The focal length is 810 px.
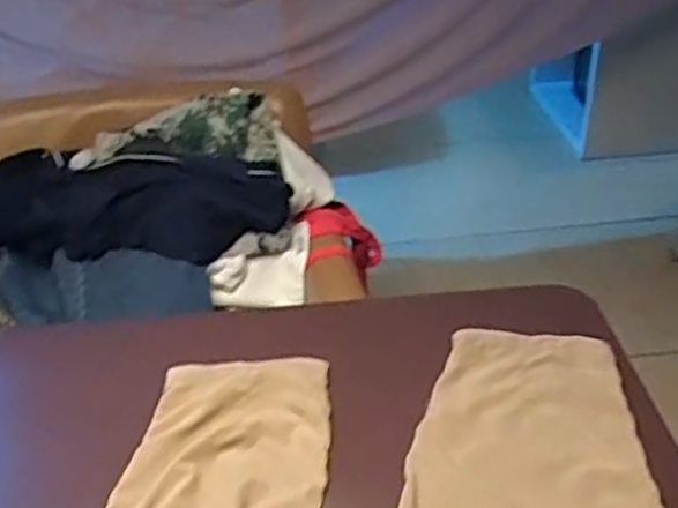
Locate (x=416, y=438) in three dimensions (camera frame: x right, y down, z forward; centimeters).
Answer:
(6.9, 16.5, 72.7)

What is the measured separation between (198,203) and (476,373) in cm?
59.4

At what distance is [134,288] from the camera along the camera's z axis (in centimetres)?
115.8

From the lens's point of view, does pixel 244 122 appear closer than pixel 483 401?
No

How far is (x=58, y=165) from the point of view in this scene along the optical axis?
1307 mm

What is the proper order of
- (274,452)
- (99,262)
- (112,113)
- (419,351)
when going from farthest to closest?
(112,113) > (99,262) > (419,351) > (274,452)

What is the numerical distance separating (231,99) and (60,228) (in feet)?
1.077

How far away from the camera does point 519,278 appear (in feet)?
7.907

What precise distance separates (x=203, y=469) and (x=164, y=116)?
0.741 m

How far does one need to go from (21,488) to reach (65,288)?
317 millimetres

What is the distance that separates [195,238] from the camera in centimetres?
124.7

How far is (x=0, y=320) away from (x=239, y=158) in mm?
433

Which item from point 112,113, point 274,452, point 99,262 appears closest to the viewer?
point 274,452

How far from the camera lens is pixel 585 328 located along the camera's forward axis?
2.851 feet

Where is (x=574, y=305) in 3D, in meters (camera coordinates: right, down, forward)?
(0.254, 0.055, 0.873)

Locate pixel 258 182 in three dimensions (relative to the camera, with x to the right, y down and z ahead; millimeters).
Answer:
(-126, -111, 1262)

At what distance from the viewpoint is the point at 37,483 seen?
967mm

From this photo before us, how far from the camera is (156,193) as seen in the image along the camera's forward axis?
121.3 centimetres

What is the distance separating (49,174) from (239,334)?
547mm

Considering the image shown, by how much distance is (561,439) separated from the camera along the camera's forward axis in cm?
74.2

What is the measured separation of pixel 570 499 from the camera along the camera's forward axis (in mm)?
681

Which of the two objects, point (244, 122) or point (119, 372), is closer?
point (119, 372)

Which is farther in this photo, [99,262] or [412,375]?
[99,262]
